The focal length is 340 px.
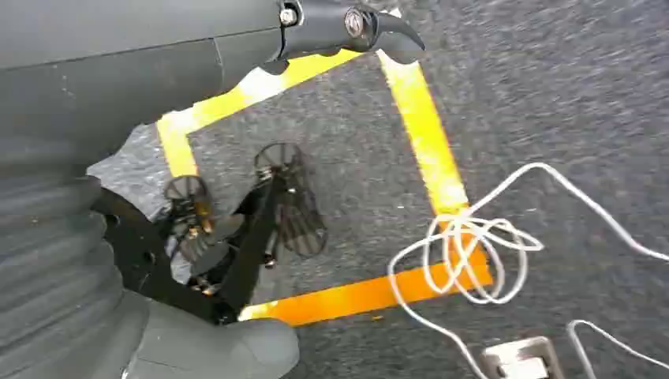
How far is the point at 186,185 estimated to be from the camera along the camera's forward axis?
0.70 metres

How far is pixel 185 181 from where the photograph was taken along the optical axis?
701 millimetres
